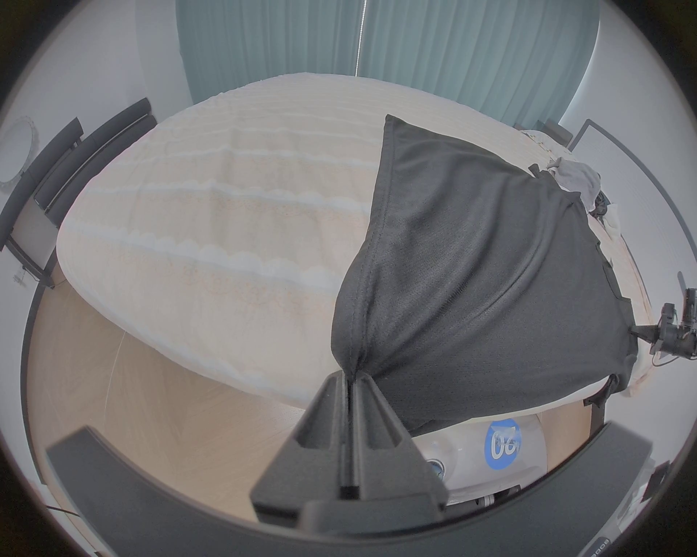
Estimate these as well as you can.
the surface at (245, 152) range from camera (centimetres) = 19.4
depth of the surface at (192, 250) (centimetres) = 12.2
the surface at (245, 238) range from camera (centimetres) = 13.3
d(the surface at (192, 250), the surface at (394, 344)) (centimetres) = 16.3
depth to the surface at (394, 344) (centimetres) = 10.6
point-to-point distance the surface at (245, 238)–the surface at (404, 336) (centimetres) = 13.3
